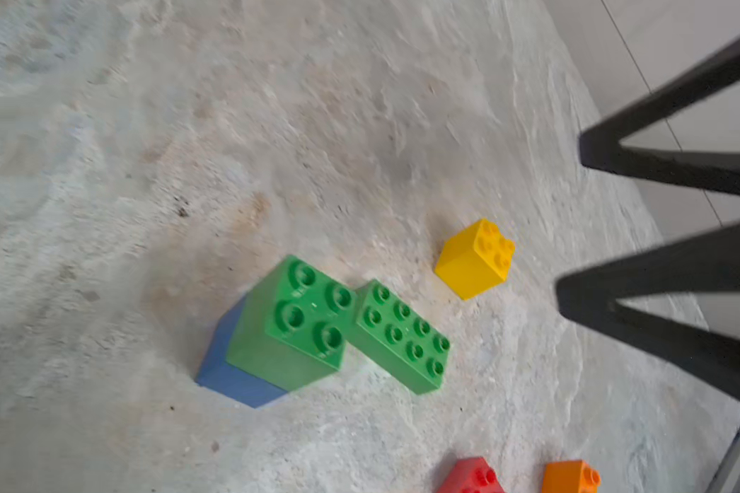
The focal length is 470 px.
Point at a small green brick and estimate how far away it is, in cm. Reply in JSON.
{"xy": [286, 348], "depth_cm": 15.8}
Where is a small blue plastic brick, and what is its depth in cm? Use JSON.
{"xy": [229, 380], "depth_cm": 19.4}
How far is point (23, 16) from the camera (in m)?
0.222
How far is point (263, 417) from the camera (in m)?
0.218
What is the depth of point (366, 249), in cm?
29.2
